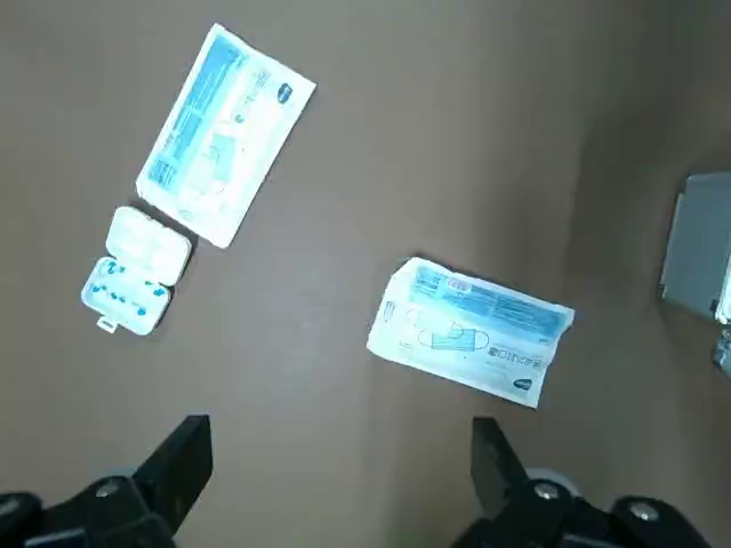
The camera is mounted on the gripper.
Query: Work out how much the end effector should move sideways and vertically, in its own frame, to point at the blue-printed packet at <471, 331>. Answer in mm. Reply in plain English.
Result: The sideways and vertical offset from the gripper's axis to the blue-printed packet at <471, 331> is 137 mm right and 70 mm down.
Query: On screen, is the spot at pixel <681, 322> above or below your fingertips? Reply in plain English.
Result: In the photo, the spot at pixel <681, 322> is above the fingertips.
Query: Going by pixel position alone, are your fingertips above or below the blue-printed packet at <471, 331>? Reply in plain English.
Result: In the 2D image, the fingertips are below the blue-printed packet at <471, 331>.
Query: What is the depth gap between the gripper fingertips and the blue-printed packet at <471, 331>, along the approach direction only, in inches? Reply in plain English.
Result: To be level with the blue-printed packet at <471, 331>, the gripper must still advance 16.6 in.
